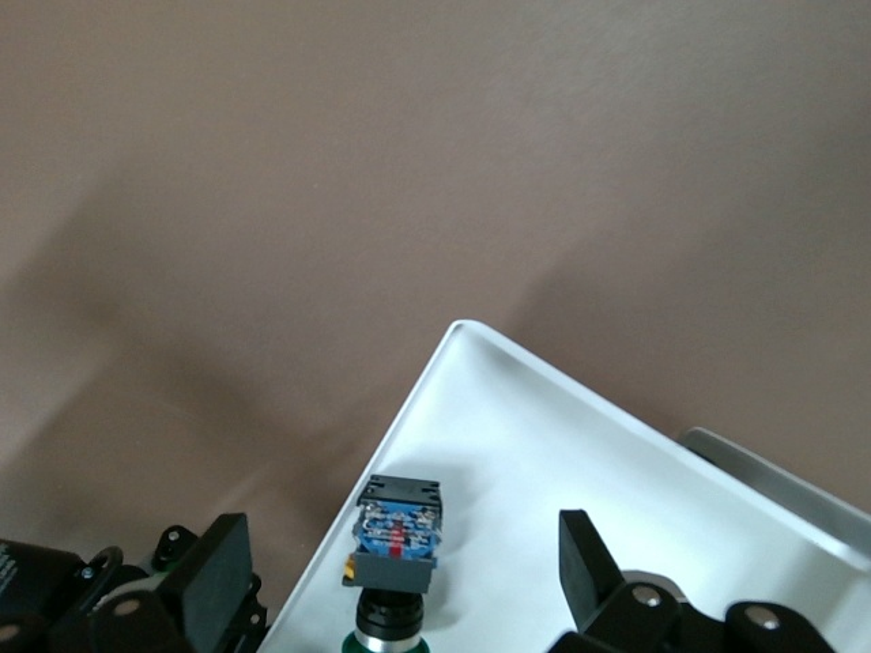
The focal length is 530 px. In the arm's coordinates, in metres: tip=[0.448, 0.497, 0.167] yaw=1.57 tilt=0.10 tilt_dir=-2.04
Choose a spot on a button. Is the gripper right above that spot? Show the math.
Button: pixel (398, 536)
Going straight down, the gripper lands at: (436, 426)
Offset right in the picture: about -0.014 m
Offset up in the picture: about -0.040 m
Picture right, in the arm's axes = (cos(yaw), sin(yaw)) = (cos(1.57), sin(1.57)) = (0.001, 1.000)
Picture up, in the arm's axes = (-sin(yaw), cos(yaw)) = (-1.000, 0.001)
Move = offset right * picture right + offset up * picture up = -0.014 * (0.001, 1.000) + (-0.040) * (-1.000, 0.001) = (0.040, -0.014) m
Goal = tip + move = (0.448, 0.497) + (0.040, -0.014) = (0.488, 0.483) m
Distance to move = sqrt(0.040^2 + (-0.014)^2) = 0.042 m
Lined up (within 0.02 m)? 0.042 >= 0.02, so no
